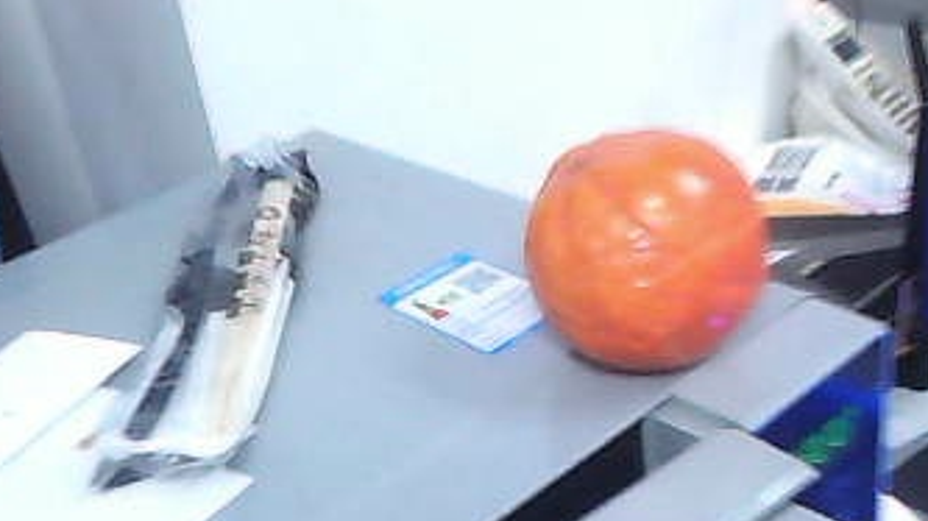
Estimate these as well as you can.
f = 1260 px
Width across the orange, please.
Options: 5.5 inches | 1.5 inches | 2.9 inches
2.9 inches
